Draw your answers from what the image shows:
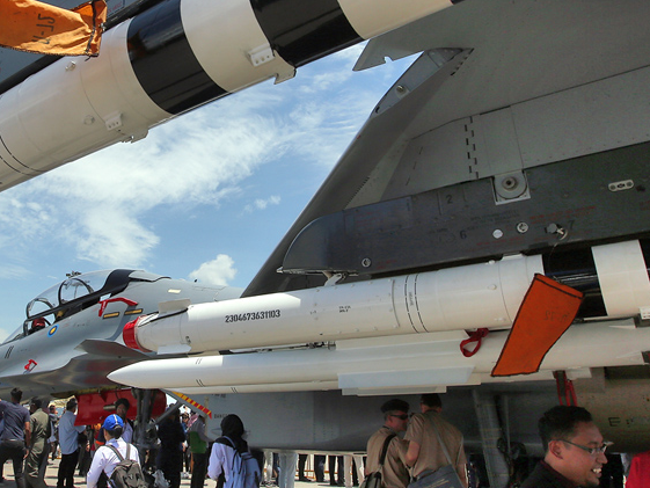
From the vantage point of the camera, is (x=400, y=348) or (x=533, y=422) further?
(x=533, y=422)

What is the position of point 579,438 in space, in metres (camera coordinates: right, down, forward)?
(0.84, 0.66, 2.29)

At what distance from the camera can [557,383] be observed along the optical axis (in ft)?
15.5

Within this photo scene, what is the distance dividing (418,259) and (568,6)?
73.6 inches

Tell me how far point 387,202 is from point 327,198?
2.61 feet

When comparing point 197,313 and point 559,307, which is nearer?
point 559,307

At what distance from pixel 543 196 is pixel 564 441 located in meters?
2.08

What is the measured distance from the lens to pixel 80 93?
11.5 feet

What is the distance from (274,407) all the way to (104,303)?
2847 millimetres

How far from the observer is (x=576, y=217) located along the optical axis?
399 centimetres

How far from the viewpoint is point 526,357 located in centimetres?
355

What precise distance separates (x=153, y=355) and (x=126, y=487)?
298 cm

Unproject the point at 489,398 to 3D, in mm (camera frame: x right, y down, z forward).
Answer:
(1254, 1219, 5195)

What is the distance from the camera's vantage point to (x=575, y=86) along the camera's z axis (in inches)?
165

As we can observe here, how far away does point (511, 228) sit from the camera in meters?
4.12

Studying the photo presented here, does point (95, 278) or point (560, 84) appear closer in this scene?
point (560, 84)

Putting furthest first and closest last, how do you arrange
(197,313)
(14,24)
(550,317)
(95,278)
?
1. (95,278)
2. (197,313)
3. (550,317)
4. (14,24)

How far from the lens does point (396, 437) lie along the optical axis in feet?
14.5

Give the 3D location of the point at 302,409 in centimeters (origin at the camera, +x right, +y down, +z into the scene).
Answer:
(-27, 166, 616)

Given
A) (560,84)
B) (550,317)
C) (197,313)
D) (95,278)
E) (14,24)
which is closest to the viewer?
(14,24)

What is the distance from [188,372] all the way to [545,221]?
328cm

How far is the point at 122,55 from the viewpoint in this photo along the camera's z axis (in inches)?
134

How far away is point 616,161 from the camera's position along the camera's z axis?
12.9ft
